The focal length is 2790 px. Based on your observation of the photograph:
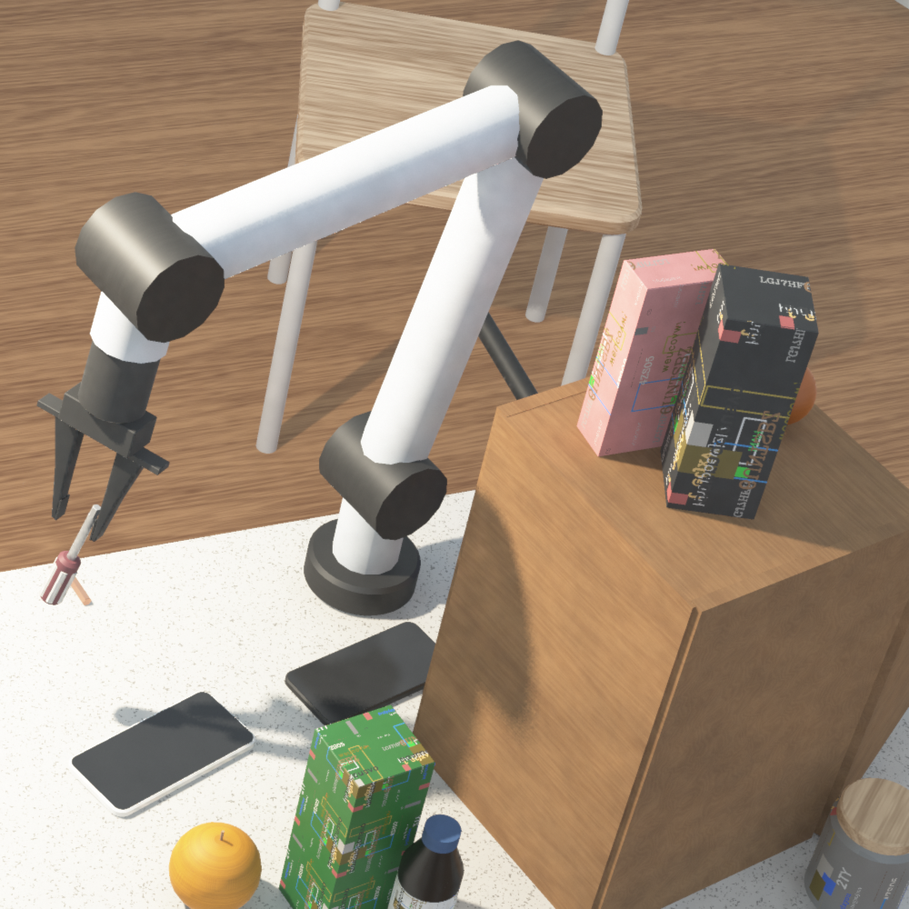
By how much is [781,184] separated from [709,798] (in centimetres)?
228.9

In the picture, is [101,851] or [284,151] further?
[284,151]

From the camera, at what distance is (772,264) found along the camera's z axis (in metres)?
4.290

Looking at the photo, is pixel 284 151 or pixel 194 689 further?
pixel 284 151

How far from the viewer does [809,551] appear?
2.186 metres

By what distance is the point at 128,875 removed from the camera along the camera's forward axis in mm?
2309

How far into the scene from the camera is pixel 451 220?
7.904 feet

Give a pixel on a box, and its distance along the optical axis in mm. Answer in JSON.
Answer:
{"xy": [355, 813], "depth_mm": 2189}

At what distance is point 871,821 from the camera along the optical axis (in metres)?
2.367

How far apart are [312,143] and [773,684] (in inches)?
55.61

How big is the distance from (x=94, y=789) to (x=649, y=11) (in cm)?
273.8

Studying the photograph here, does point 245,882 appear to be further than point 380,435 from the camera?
No

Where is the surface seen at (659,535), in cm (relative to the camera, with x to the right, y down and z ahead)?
(15.9, 6.3, 216.6)

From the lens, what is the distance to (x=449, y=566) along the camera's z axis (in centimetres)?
267.9

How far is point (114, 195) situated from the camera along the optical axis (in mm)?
4097

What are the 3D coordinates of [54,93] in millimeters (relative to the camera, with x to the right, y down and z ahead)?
(-614, -554, 4271)

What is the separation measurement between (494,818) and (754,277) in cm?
56.9

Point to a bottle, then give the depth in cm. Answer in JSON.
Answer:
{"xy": [430, 868], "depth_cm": 221.8}

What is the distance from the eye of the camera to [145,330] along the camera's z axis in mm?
2152
